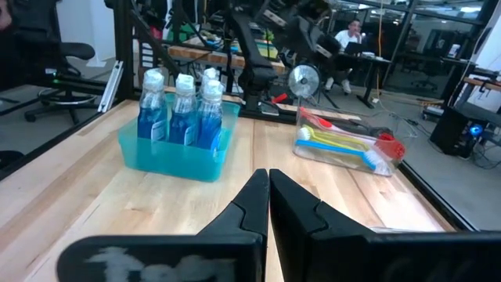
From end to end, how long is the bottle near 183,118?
Approximately 109 millimetres.

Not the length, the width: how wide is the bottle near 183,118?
Approximately 37 millimetres.

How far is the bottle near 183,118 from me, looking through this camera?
Approximately 405 millimetres.

